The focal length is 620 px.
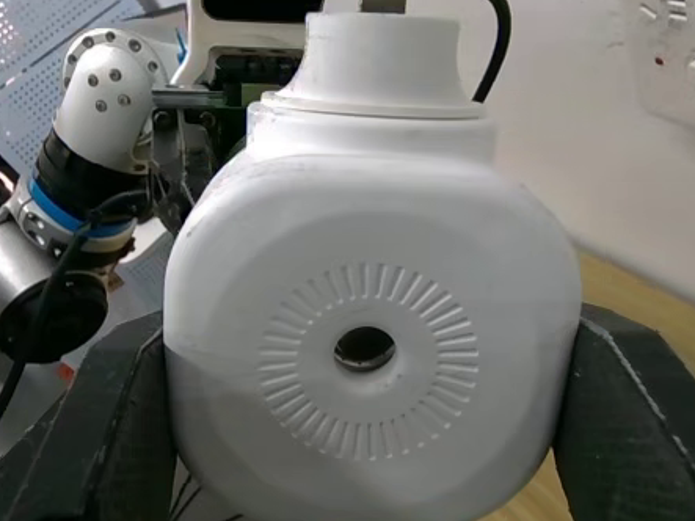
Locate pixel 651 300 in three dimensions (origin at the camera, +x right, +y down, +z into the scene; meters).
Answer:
(0.202, 0.026, 0.424)

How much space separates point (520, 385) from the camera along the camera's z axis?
0.279ft

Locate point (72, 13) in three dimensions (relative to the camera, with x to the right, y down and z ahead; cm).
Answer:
(-54.0, -48.8, 116.8)

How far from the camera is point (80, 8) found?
1170 mm

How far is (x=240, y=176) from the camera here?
78mm

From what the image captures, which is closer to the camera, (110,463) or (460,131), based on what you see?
(110,463)

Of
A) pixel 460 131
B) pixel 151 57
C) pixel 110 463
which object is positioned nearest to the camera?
pixel 110 463

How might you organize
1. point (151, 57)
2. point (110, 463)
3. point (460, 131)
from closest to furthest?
point (110, 463)
point (460, 131)
point (151, 57)

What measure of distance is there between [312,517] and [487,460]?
0.086ft

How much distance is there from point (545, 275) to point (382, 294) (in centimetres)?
2.1

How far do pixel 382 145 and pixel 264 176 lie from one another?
0.053ft

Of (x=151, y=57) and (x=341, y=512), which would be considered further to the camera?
(x=151, y=57)

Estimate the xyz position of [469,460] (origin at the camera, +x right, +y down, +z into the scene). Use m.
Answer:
(0.017, 0.028, 0.088)

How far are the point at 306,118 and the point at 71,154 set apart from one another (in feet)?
0.821

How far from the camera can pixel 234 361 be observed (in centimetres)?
8.1

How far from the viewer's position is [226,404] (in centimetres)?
8.3

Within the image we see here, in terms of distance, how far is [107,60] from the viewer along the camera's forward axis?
0.274 metres

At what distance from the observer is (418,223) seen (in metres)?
0.078

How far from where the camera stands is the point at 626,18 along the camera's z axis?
286mm

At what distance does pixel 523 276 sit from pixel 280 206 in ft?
0.107

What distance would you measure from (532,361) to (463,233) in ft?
0.068

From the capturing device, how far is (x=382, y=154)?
81 mm

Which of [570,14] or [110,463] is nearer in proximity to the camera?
[110,463]
